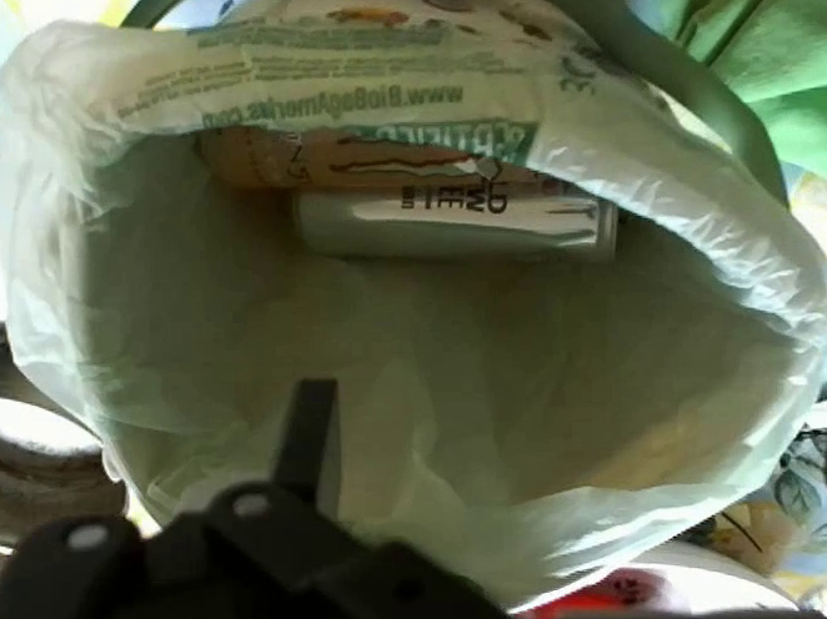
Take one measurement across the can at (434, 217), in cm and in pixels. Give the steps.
True size ~ 15.1 cm
Opposite edges: (295, 216), (616, 220)
Size in pixels = sqrt((616 - 295)**2 + (220 - 216)**2) = 321 px
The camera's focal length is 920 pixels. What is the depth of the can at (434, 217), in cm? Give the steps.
Distance from the camera = focal length * true size / size in pixels = 920 * 15.1 / 321 = 43.3 cm
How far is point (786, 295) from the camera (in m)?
0.317
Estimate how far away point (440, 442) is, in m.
0.379
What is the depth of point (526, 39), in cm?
32.5
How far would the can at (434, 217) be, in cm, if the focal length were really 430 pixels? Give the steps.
Distance from the camera = focal length * true size / size in pixels = 430 * 15.1 / 321 = 20.2 cm
